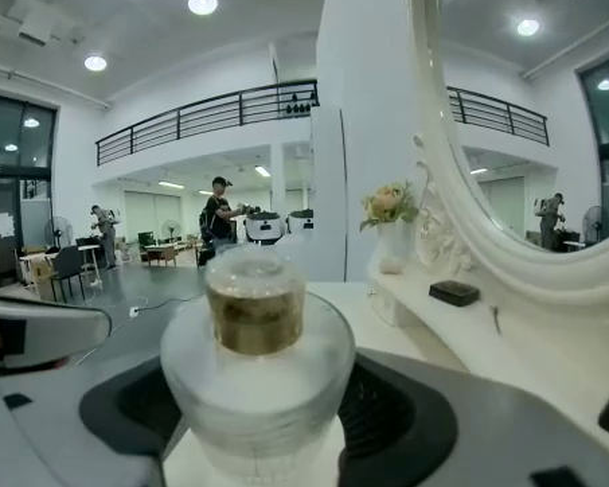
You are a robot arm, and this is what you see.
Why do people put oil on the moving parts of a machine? Oil reduces friction, so the parts move smoothly and wear out more slowly.
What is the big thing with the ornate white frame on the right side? A mirror
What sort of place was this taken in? A large white indoor workspace with a balcony
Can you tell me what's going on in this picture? A wide-angle view from a gripper shows a clear glass vessel with a gold band up close, beside a white vanity with an ornate mirror, while people stand among equipment in a large white room behind.
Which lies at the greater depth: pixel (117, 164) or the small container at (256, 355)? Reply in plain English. Pixel (117, 164), it's more distant.
